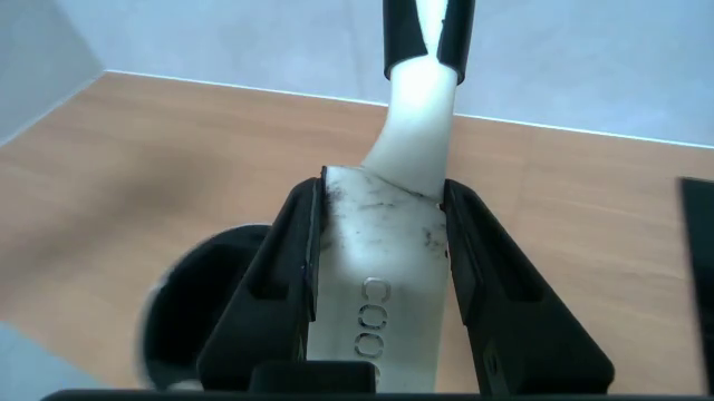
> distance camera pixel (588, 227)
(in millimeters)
The camera sees pixel (588, 227) at a depth of 514 mm.
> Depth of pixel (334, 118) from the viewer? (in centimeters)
The depth of pixel (334, 118) is 76.8 cm.
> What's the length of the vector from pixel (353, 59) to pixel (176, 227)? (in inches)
The segment joining pixel (353, 59) and pixel (176, 227) has a length of 17.3 in.
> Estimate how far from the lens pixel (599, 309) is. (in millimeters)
The camera is separated from pixel (599, 309) by 436 mm.
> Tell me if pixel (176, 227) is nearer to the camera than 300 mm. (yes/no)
No
